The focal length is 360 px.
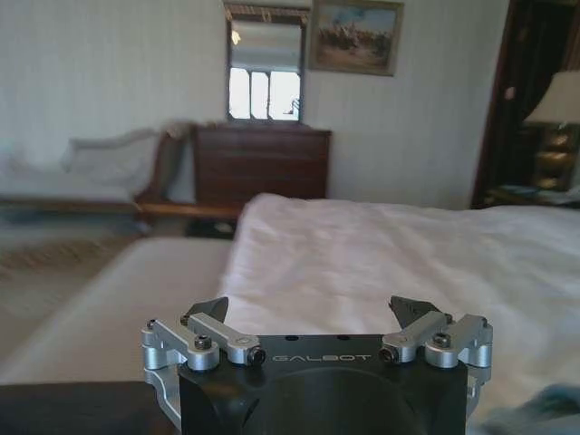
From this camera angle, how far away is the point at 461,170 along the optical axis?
360.1 cm

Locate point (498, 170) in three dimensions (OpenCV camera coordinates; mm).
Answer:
(2006, -494, 3427)

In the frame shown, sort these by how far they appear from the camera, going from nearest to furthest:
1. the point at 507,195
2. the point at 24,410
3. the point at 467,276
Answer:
the point at 24,410 < the point at 467,276 < the point at 507,195

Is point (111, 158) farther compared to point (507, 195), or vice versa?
point (111, 158)

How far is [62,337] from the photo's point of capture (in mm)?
892

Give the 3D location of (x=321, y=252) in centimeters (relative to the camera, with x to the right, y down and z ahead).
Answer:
(8.7, 8.7, 102.9)

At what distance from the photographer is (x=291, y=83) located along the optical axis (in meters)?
3.264

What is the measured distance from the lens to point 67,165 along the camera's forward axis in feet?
10.585

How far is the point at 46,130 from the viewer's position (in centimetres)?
322.9

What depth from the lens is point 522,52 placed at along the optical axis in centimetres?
310.8

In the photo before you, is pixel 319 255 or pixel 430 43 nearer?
pixel 319 255

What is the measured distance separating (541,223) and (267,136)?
82.32 inches

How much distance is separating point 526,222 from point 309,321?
47.79 inches

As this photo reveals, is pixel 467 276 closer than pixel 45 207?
Yes

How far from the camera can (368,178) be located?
3578mm

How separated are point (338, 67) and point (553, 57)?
176.2cm

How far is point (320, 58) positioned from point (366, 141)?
0.879 m

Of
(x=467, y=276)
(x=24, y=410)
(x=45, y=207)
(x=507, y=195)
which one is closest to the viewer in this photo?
(x=24, y=410)

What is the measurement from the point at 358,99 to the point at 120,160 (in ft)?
7.262

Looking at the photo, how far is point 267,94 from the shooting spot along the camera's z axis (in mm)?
3279

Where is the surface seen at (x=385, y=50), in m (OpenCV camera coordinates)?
(0.864, -1.567, 3.246)

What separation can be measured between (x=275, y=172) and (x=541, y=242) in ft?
6.901

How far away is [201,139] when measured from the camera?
9.594 feet
